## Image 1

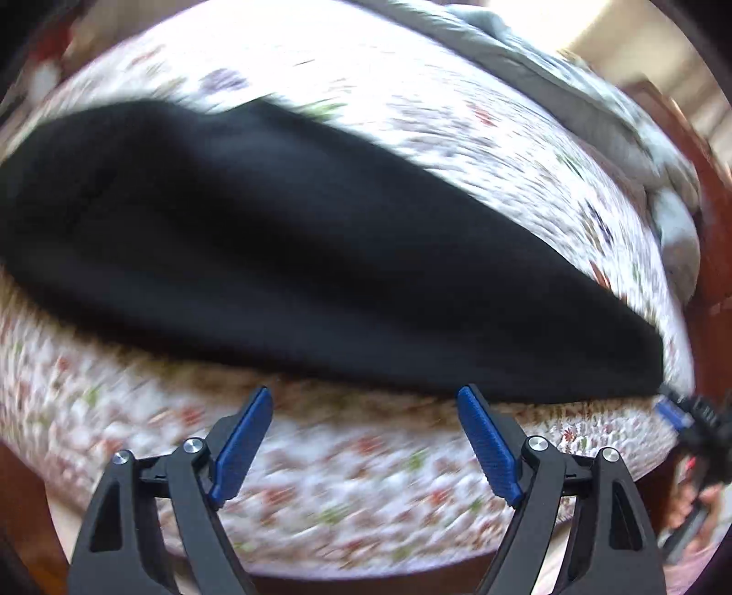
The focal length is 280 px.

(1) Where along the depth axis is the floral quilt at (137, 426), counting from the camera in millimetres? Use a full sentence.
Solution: The camera is separated from the floral quilt at (137, 426) by 107 millimetres.
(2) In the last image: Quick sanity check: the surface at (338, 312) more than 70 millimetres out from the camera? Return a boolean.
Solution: True
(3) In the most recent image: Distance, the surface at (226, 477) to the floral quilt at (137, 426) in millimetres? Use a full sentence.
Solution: A straight line from the surface at (226, 477) to the floral quilt at (137, 426) would be 100 millimetres long.
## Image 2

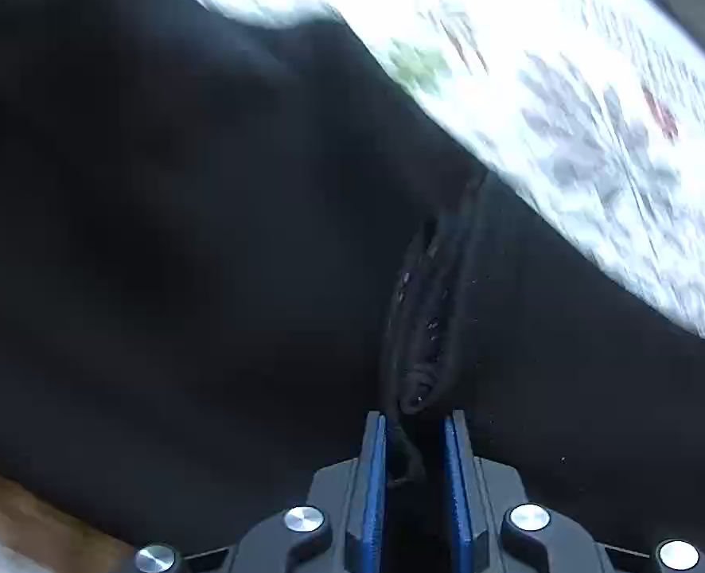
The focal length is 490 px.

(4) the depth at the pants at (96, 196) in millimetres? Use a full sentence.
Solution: The estimated depth of the pants at (96, 196) from the camera is 138 millimetres.
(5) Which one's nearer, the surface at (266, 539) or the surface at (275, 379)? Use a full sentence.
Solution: Comparing how far the surface at (266, 539) and the surface at (275, 379) are from the camera, the nearer is the surface at (266, 539).
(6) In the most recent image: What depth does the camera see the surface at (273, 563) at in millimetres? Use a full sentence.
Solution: The surface at (273, 563) is at a depth of 65 millimetres.
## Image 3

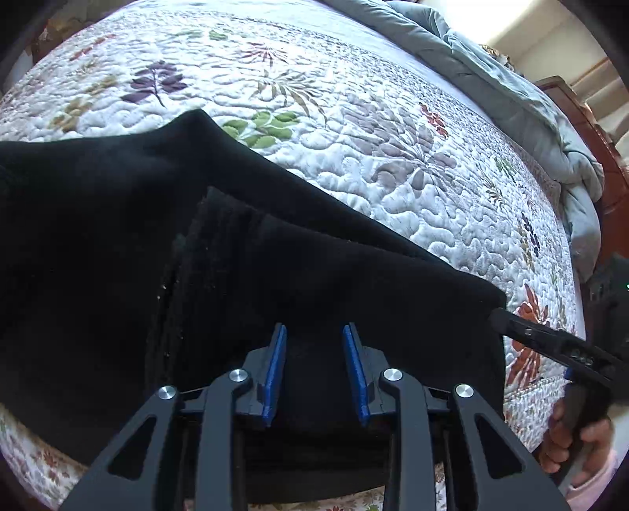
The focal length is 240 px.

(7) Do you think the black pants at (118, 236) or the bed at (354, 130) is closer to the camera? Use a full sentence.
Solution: Of the black pants at (118, 236) and the bed at (354, 130), nearest the camera position is the black pants.
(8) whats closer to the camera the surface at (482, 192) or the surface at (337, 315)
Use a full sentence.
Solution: For the surface at (482, 192) versus the surface at (337, 315), closer to the camera is the surface at (337, 315).
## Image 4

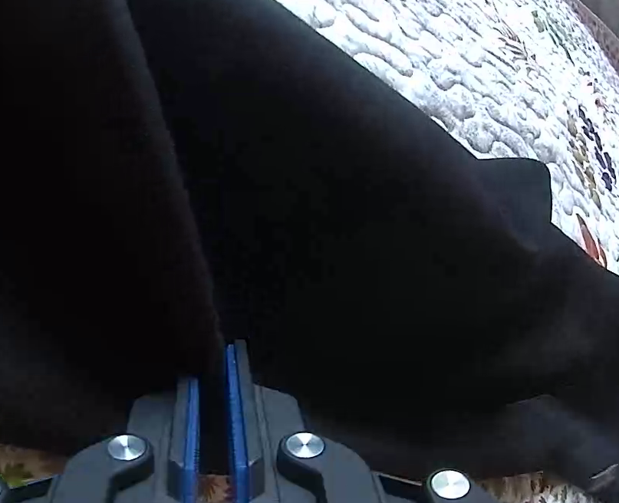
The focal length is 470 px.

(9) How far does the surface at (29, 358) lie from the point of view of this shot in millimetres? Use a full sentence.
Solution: The z-distance from the camera to the surface at (29, 358) is 92 millimetres.
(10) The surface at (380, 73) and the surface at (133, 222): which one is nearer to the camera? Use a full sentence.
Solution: Measured from the camera, the closer of the surface at (380, 73) and the surface at (133, 222) is the surface at (133, 222).
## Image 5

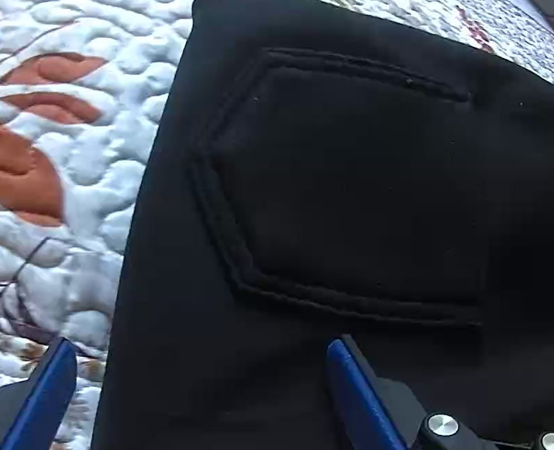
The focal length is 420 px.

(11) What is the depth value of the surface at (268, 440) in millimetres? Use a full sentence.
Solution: Seen from the camera, the surface at (268, 440) lies at a depth of 106 millimetres.
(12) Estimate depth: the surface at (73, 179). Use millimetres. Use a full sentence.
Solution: The picture puts the surface at (73, 179) at a depth of 154 millimetres.
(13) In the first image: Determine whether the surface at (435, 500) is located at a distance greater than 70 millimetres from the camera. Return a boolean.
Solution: True
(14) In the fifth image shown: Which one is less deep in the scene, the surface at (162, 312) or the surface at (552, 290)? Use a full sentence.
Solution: Of the surface at (162, 312) and the surface at (552, 290), the shallower in depth is the surface at (162, 312).
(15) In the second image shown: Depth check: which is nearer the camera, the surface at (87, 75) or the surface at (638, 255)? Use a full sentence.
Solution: Between the surface at (87, 75) and the surface at (638, 255), the one that comes first in depth is the surface at (87, 75).
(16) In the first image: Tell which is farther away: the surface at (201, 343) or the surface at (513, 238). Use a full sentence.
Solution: Seen from the camera, of the surface at (201, 343) and the surface at (513, 238) the further one is the surface at (513, 238).
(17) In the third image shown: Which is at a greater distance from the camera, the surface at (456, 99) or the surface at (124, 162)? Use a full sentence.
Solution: Comparing the surface at (456, 99) with the surface at (124, 162), the object at greater depth is the surface at (456, 99).
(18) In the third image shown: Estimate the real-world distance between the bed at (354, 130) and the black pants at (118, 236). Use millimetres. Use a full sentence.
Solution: The Euclidean distance from the bed at (354, 130) to the black pants at (118, 236) measures 209 millimetres.
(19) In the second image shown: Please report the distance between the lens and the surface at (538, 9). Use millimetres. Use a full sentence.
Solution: From the lens, the surface at (538, 9) is about 364 millimetres away.
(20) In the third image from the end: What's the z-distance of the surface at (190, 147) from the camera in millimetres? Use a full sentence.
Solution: From where the picture was taken, the surface at (190, 147) is about 128 millimetres away.
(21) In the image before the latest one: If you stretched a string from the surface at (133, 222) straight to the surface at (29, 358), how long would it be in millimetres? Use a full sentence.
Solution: In the real scene, the surface at (133, 222) and the surface at (29, 358) are separated by 40 millimetres, point to point.
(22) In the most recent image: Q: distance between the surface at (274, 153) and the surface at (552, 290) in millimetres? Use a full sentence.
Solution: The surface at (274, 153) and the surface at (552, 290) sit about 128 millimetres from each other.
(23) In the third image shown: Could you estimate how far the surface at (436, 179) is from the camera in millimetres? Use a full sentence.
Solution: Seen from the camera, the surface at (436, 179) lies at a depth of 224 millimetres.
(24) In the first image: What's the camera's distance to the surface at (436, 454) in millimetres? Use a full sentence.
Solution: The estimated depth of the surface at (436, 454) from the camera is 157 millimetres.
